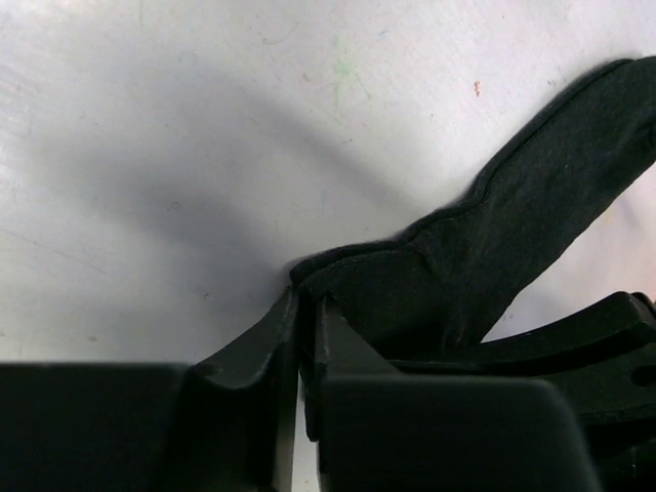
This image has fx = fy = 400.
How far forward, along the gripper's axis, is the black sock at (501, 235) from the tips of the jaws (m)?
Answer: 0.049m
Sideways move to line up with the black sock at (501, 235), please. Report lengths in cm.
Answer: right 9.1cm
